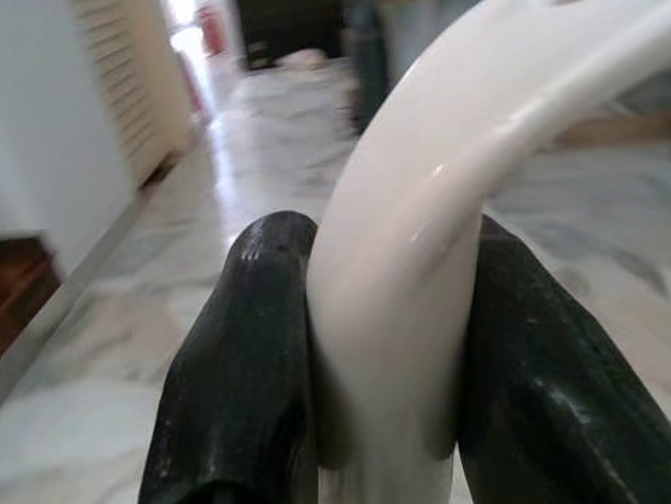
dist the surface at 320,356 to the surface at 355,342?
Answer:
5 millimeters
How far does the camera sit from the surface at 437,387?
1. 66 millimeters
2. 117 millimeters
Answer:
1.
How far away does the surface at 355,342 sit from the point where this was shot?
1. 62 millimeters
2. 135 millimeters
Answer:
1.
Does the surface at 320,356 fall at a range of less than 30 millimeters from the camera?
1. No
2. Yes
Answer:
1.
How far back from the lens is the surface at 361,382?
1. 64 millimeters
2. 43 millimeters
Answer:
1.
What's the range from the camera to the surface at 422,327?
1. 61 millimeters
2. 30 millimeters
3. 123 millimeters
Answer:
1.
